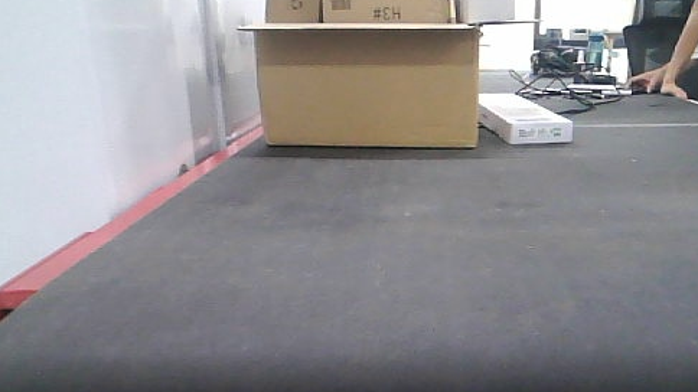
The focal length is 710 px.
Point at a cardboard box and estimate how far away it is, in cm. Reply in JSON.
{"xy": [367, 81], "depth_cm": 110.0}
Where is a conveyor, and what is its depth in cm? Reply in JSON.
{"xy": [480, 255], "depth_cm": 79.5}
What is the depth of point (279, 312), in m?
0.656
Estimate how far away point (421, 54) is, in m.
1.071
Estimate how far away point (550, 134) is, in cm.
116.8
